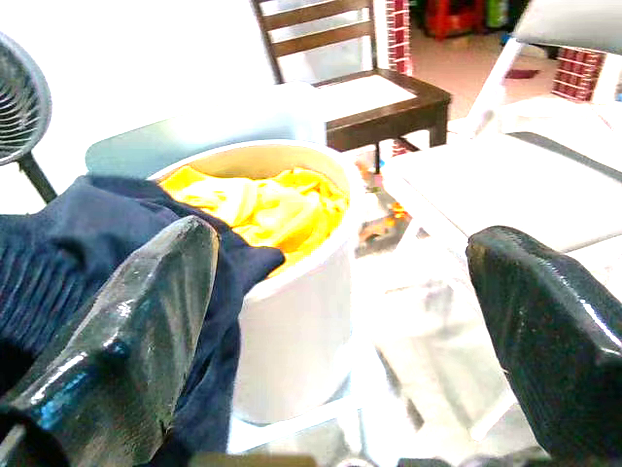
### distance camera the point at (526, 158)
31.2 inches

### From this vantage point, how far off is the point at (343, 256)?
15.7 inches

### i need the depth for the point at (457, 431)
31.2 inches

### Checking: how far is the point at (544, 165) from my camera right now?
30.1 inches

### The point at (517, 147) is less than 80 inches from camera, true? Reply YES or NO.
YES

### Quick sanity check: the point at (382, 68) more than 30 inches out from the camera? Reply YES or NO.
YES

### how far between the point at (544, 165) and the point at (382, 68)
26.9 inches

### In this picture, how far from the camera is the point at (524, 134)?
34.3 inches

